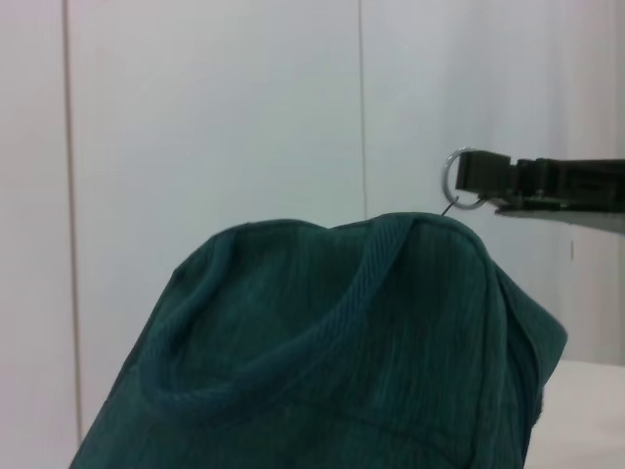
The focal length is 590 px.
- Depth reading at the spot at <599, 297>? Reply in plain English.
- Depth: 1.4 m.
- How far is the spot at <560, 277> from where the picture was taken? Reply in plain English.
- It's 1.2 m away.
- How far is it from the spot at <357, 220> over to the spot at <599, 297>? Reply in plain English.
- About 0.9 m, straight-line.
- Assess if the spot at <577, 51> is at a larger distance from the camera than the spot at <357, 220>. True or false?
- True.
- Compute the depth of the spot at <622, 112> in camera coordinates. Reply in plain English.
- About 1.6 m.
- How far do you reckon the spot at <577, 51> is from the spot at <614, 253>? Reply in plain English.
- It's about 0.5 m.
